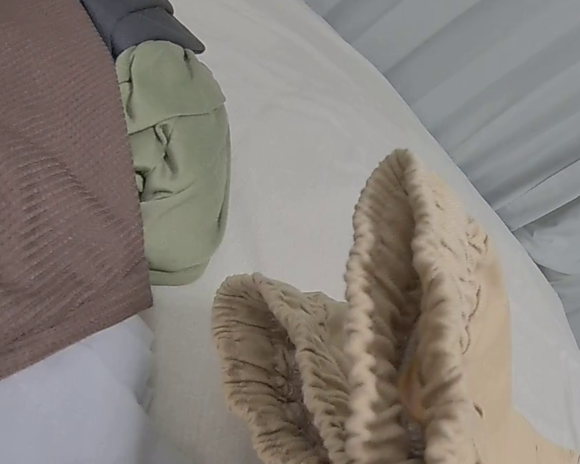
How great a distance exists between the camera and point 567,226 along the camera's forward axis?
1126 mm

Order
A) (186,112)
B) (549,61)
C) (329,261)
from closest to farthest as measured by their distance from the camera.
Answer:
(186,112) → (329,261) → (549,61)

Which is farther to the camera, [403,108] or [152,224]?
[403,108]

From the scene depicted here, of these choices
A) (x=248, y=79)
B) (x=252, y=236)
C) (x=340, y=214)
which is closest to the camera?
(x=252, y=236)

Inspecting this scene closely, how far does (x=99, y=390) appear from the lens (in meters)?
0.091

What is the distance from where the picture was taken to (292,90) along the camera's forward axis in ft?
1.360

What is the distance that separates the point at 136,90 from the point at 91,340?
0.110 m

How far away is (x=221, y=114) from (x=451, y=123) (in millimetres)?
1056

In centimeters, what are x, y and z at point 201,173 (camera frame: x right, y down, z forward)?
(-4.2, -2.8, 18.0)

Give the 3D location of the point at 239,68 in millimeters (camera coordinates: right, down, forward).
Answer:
(-53, -156, 355)

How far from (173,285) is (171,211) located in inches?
1.29

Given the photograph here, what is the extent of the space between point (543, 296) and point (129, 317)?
118.4cm

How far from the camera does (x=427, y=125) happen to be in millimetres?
1104

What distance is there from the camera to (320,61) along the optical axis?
1.969 feet

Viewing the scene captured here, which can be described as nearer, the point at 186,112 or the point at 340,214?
the point at 186,112

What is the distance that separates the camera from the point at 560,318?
0.992 meters

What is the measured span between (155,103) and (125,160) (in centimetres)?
3.8

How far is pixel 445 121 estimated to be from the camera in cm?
108.9

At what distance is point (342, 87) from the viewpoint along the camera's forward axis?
591 mm

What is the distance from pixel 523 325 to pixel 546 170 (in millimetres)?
829

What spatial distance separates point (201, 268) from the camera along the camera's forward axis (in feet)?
0.597

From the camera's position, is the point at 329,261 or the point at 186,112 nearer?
the point at 186,112

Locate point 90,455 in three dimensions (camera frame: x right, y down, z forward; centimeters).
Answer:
(-5.4, 5.0, 7.7)
